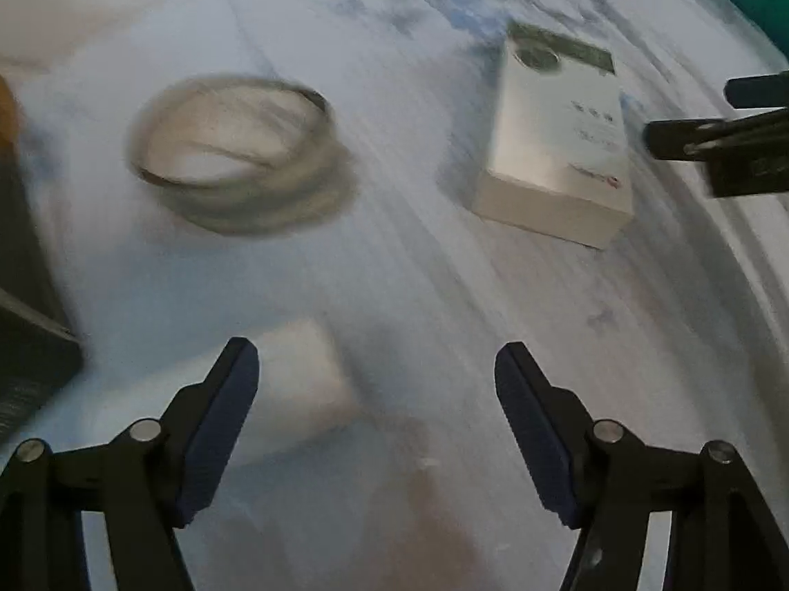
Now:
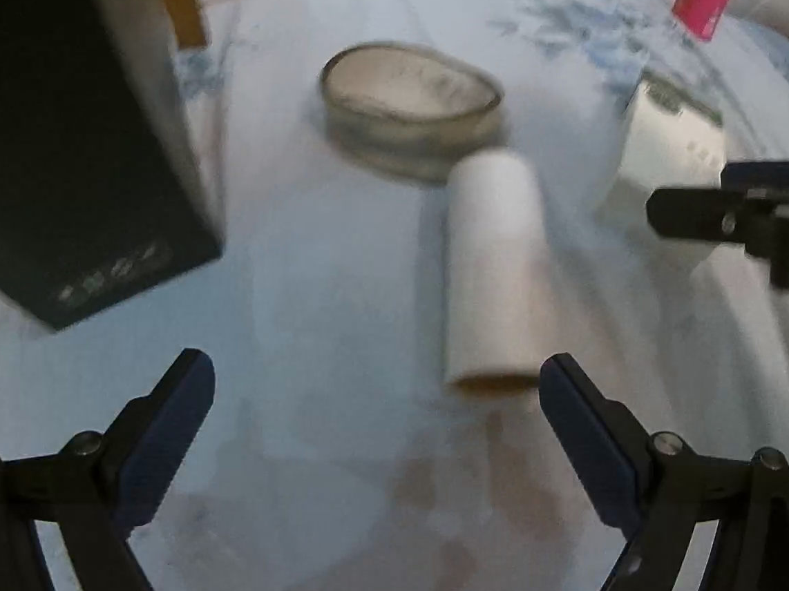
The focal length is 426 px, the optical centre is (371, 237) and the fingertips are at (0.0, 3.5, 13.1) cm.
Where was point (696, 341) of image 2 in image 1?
[615, 337]
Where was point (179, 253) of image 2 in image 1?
[48, 378]
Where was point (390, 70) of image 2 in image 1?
[208, 112]
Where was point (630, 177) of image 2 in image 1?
[508, 159]
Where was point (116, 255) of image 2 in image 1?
out of view
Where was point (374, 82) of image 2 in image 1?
[196, 131]
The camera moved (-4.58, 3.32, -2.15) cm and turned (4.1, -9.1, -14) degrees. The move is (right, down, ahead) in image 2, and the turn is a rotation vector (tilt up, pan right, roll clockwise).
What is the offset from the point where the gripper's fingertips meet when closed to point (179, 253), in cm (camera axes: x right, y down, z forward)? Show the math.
Same point in image 1: (48, 378)
Lens distortion: too large to triangulate
Estimated depth ≈ 18.6 cm
Right of the camera ≈ -9.0 cm
Down from the camera ≈ 0.8 cm
Offset = (right, down, depth) − fingertips = (-9.0, 0.8, 18.6) − (0.0, 3.5, 13.1) = (-9.0, -2.7, 5.5) cm
Would the fingertips close on that exact spot? no
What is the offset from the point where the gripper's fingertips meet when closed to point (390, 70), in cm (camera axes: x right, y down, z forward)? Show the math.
Same point in image 1: (208, 112)
Lens distortion: too large to triangulate
Estimated depth ≈ 21.9 cm
Right of the camera ≈ 1.0 cm
Down from the camera ≈ -9.1 cm
Offset = (right, down, depth) − fingertips = (1.0, -9.1, 21.9) − (0.0, 3.5, 13.1) = (1.0, -12.6, 8.8) cm
Would the fingertips close on that exact spot? no
